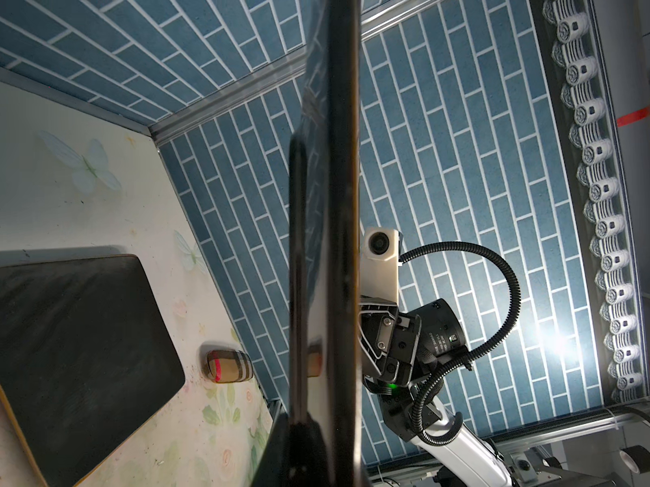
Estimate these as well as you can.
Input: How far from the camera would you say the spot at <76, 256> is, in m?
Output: About 0.327 m
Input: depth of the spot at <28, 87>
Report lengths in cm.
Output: About 37.3 cm
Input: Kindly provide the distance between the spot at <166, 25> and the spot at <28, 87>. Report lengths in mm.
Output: About 207 mm
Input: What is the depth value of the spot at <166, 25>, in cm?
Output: About 40.7 cm
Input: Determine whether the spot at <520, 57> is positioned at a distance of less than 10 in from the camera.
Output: No
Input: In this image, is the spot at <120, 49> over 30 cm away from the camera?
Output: Yes
